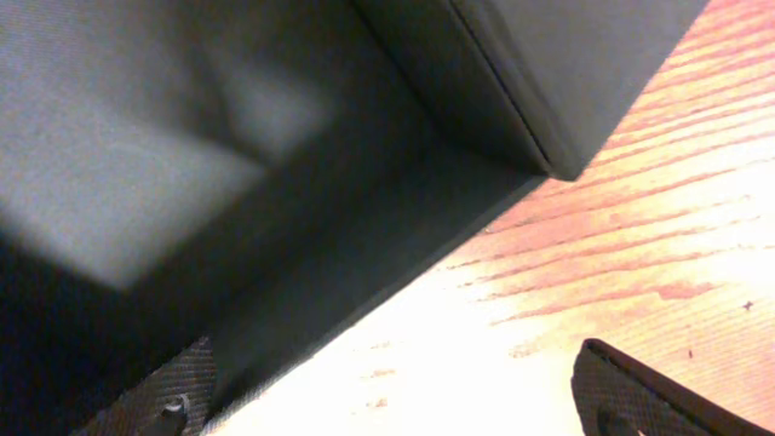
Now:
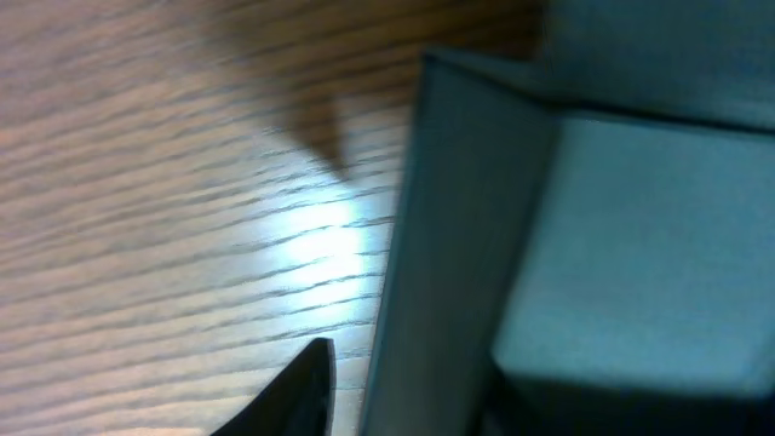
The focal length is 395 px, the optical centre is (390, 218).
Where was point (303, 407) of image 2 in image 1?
on the gripper
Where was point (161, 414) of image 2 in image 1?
out of view
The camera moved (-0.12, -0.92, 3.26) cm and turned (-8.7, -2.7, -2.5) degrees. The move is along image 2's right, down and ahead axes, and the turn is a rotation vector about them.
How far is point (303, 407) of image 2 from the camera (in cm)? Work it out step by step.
In image 1: it moves with the camera, so can't triangulate
Depth by eye ≈ 6.7 cm
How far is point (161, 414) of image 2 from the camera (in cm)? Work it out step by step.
In image 1: out of view, so can't triangulate
Depth by eye ≈ 17.3 cm
